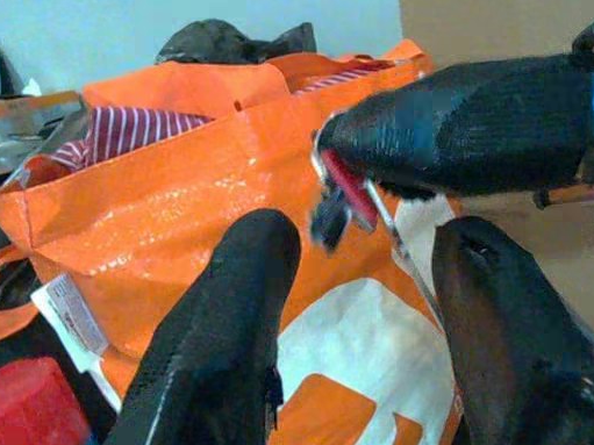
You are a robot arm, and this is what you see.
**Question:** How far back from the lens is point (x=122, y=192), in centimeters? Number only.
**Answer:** 24.3

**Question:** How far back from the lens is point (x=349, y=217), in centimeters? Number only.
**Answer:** 10.0

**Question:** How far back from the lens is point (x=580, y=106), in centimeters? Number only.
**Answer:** 8.4

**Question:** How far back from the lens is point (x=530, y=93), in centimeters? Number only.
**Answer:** 8.4

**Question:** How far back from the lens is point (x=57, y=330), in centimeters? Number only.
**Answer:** 24.5

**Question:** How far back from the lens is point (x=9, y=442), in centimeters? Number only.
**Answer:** 29.2

